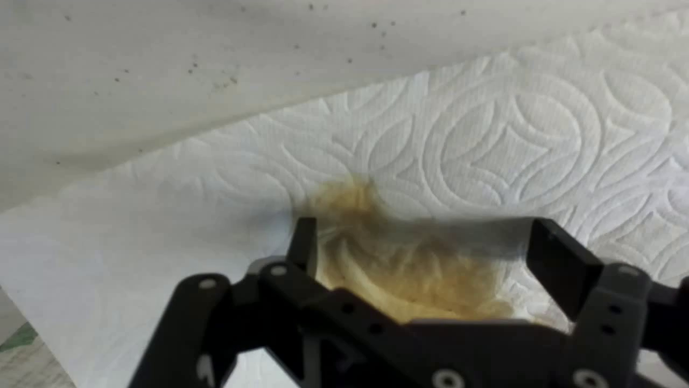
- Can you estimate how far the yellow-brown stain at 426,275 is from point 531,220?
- 4.9 centimetres
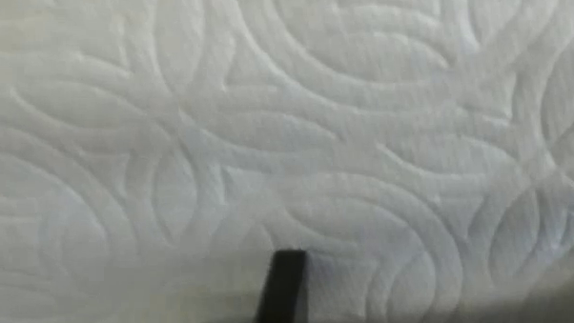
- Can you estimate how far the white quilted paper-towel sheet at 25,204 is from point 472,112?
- 10.2 centimetres
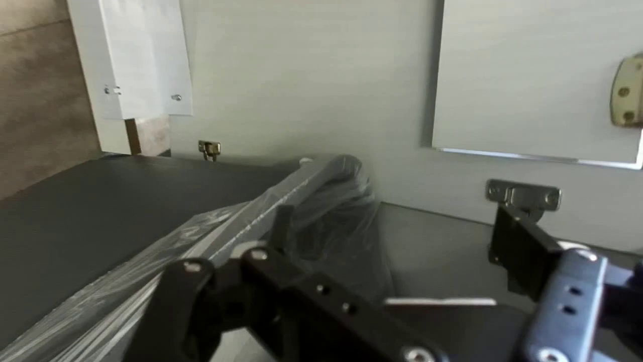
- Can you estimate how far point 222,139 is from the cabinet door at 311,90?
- 20.0 centimetres
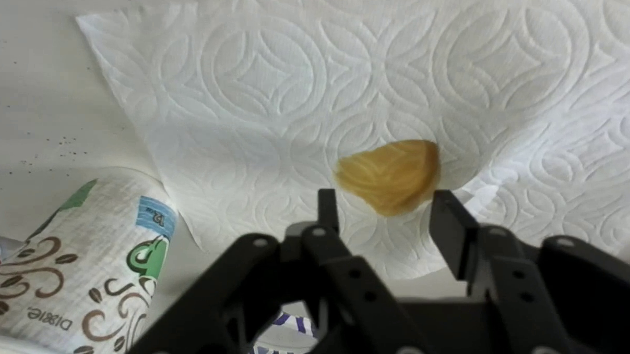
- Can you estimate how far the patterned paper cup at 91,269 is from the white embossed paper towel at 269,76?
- 12.5 centimetres
